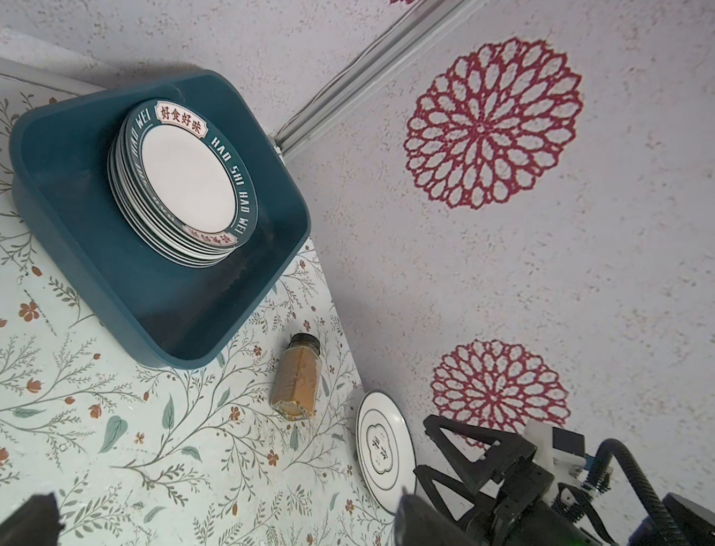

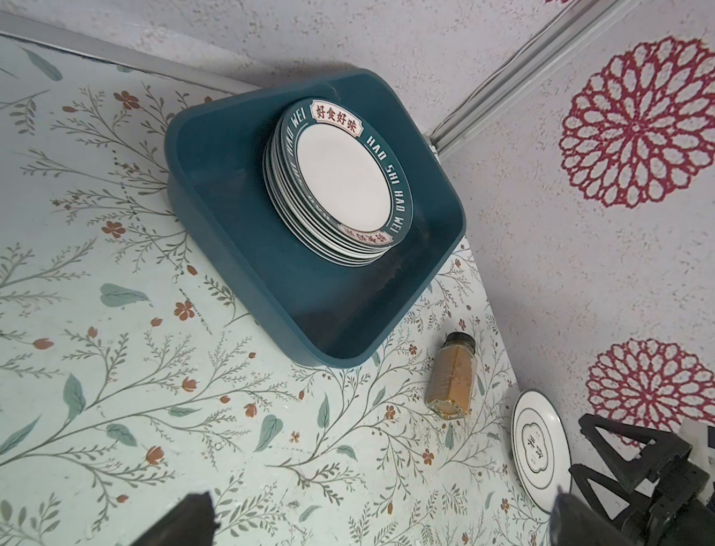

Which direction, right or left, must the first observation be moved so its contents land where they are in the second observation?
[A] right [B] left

A

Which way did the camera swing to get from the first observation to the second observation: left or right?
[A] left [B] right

A

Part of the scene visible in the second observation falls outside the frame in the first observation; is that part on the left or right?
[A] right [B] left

B

